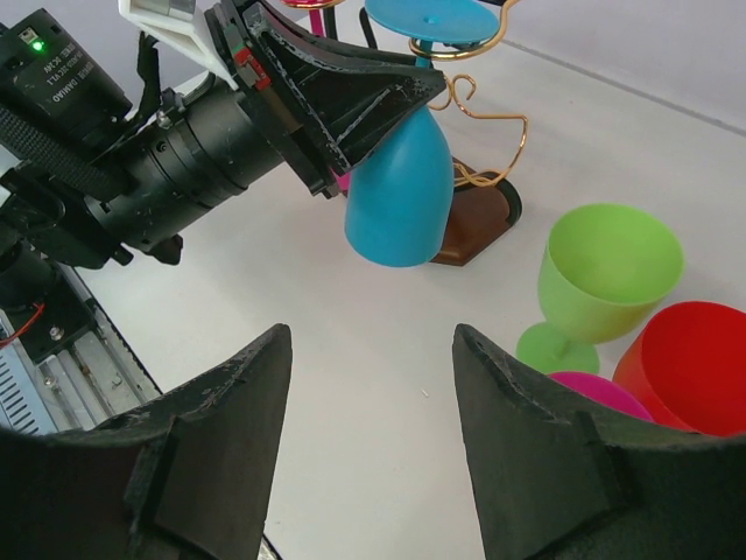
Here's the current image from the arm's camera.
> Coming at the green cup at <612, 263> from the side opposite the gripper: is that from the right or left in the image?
right
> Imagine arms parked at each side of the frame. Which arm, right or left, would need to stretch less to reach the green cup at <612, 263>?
right
